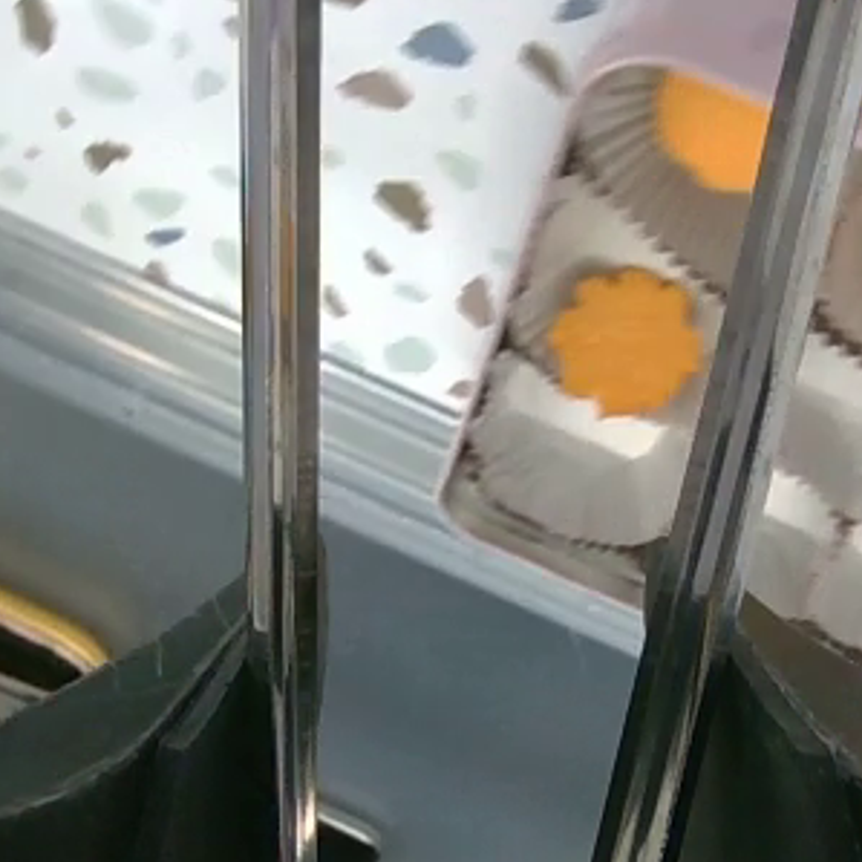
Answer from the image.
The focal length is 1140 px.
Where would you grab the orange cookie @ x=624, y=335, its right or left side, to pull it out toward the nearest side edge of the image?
right
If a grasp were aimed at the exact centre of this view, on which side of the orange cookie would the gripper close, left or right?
left
